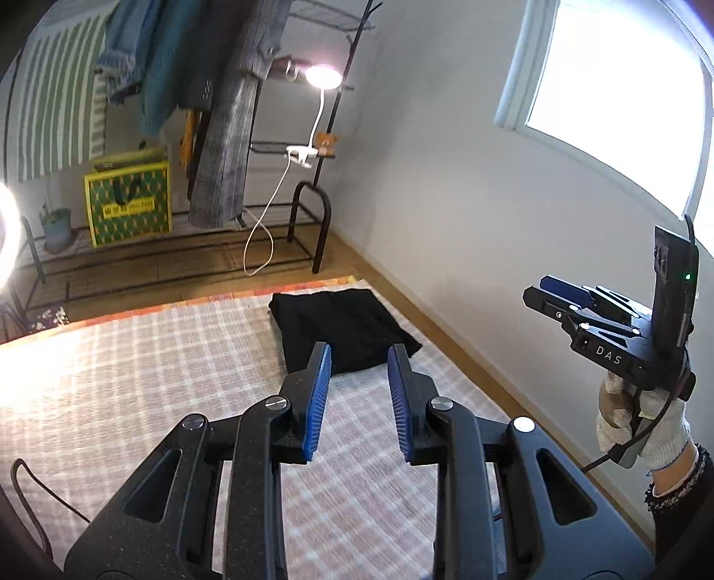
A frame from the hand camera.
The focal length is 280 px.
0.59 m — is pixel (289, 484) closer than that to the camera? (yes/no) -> Yes
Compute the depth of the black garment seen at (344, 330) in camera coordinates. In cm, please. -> 55.5 cm
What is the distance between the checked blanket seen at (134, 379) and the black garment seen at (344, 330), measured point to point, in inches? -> 16.7 in
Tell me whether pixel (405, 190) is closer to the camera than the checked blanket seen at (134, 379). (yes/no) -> No
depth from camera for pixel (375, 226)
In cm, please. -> 155.8 cm
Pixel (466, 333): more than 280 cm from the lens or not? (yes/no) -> No
